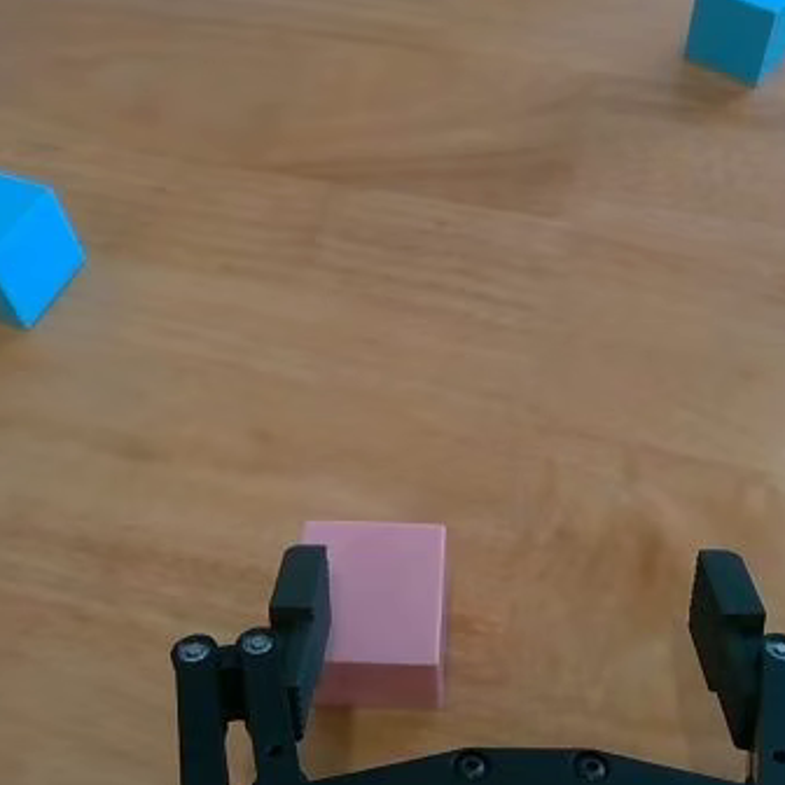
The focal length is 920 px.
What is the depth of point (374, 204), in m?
0.295
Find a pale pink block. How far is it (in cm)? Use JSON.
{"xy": [384, 662], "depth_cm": 17.6}
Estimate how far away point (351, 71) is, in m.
0.337
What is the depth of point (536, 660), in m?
0.206
